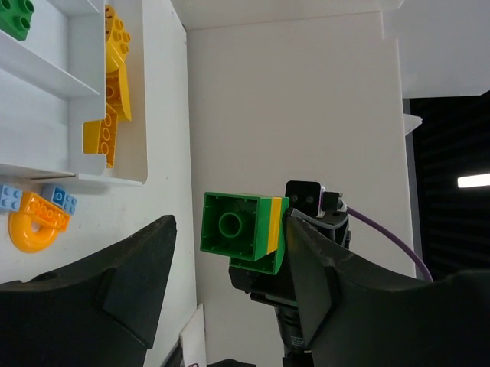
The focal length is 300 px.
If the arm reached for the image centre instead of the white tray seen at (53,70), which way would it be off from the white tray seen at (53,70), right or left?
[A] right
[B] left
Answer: A
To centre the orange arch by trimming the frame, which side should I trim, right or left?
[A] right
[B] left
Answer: A
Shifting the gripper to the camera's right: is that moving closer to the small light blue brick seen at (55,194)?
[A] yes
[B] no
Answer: B
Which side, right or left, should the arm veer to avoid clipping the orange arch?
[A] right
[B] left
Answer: A
